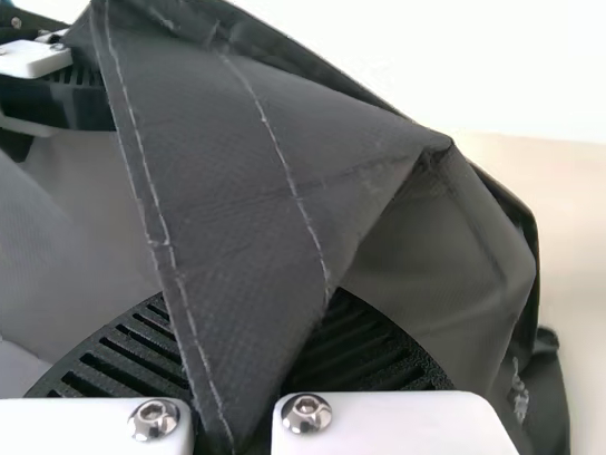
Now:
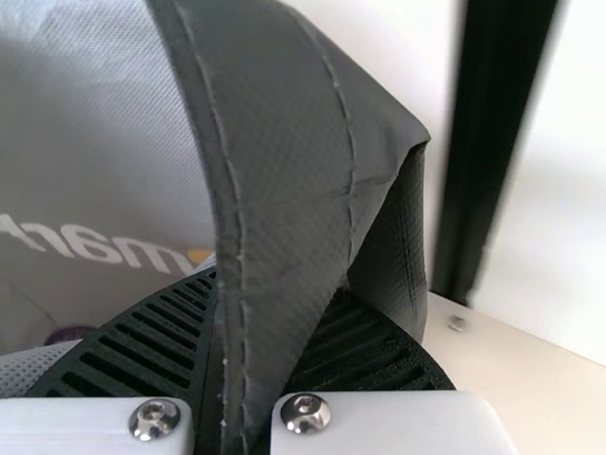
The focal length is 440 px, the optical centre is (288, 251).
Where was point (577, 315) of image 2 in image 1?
out of view
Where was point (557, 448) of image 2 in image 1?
out of view
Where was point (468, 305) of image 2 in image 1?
out of view
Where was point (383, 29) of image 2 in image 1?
out of view
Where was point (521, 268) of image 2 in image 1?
out of view
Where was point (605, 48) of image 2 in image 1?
out of view
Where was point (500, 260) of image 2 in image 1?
out of view
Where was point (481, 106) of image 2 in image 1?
out of view
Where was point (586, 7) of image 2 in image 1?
out of view
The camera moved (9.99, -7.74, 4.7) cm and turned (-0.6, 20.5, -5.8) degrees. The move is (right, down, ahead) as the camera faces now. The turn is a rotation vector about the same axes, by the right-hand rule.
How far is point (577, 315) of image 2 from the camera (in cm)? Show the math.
Same point in image 1: out of view, so can't triangulate
Depth by eye ≈ 30.9 cm
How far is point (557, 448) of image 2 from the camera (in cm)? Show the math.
Same point in image 1: out of view, so can't triangulate
Depth by eye ≈ 31.0 cm
